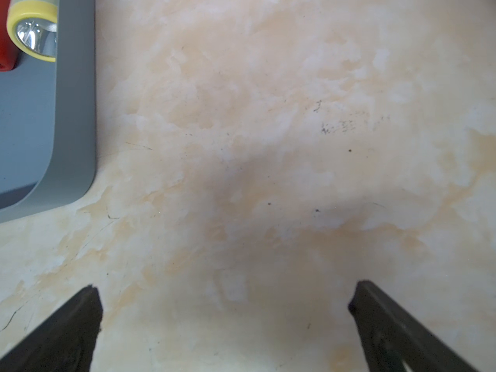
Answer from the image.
What is the depth gap between the gripper fingertips and the tray at [73, 87], along the approach direction only? Answer in mm. Tell me briefly. Roughly 108 millimetres.
how much to nudge the hand left or right for the tray at [73, 87]
Answer in mm. Tell me briefly. Should be 103 millimetres left.
